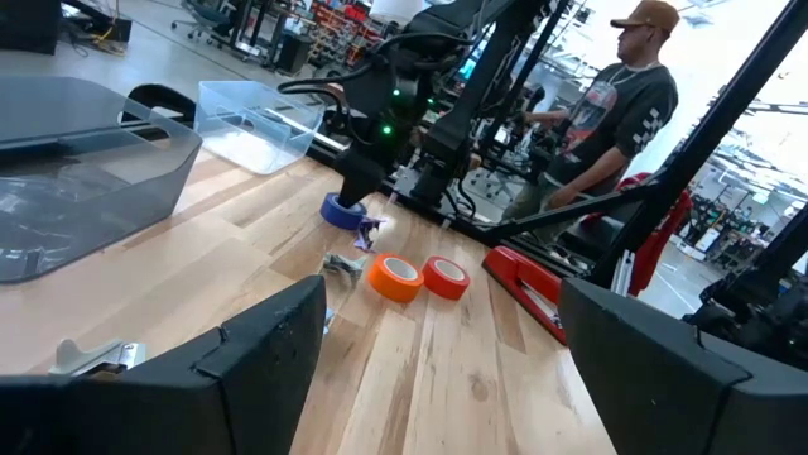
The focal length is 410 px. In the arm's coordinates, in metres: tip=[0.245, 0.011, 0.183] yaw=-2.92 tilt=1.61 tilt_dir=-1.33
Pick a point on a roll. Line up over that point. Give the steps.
Roll: at (394, 277)
Where the gripper would land: below the image
Error right in the image ≈ 0.035 m
Error up in the image ≈ 0.321 m
Image right, in the arm's axes = (cos(yaw), sin(yaw)) = (cos(-2.92), sin(-2.92)) = (-0.976, -0.220)
Image up, in the arm's axes = (-sin(yaw), cos(yaw)) = (0.220, -0.976)
Move = error right × image right + error up × image up = 0.035 × (-0.976, -0.220) + 0.321 × (0.220, -0.976) = (0.036, -0.321) m
Target = tip + move = (0.245, 0.011) + (0.036, -0.321) = (0.281, -0.310) m
Length of the move = √(0.036² + (-0.321)²) = 0.323 m
Lined up to begin with (within 0.02 m)? 0.323 ≥ 0.02, so no
